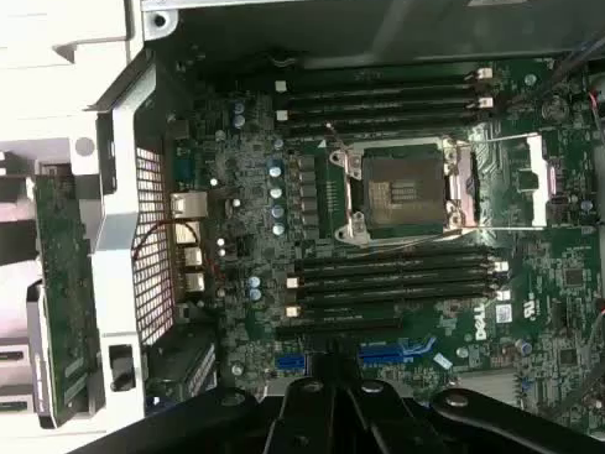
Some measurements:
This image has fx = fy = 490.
(1) What distance separates pixel 146,116 from the camera?
Solution: 24.4 cm
(2) Tell me the distance from the viewpoint to pixel 150,365.
Solution: 23.7 cm
(3) Quick one: how much further out is pixel 584,238 than pixel 145,207?
Solution: 8.6 cm
